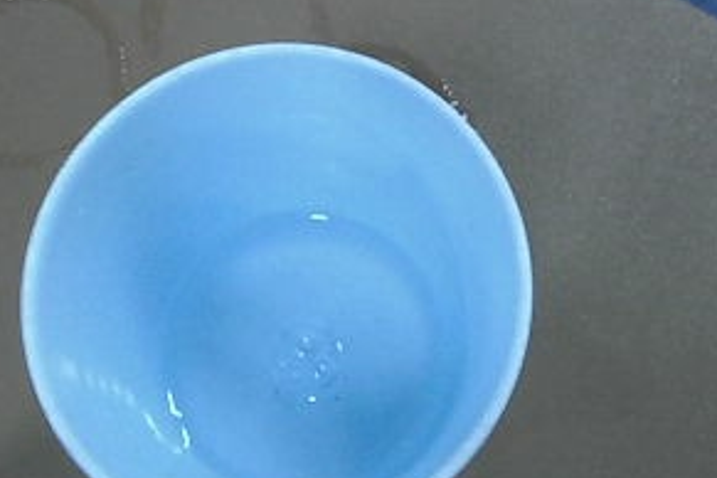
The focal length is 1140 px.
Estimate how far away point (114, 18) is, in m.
0.28
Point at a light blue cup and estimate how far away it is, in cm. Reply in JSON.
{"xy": [277, 279], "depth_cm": 24.9}
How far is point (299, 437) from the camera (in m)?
0.24
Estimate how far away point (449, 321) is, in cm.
22.4
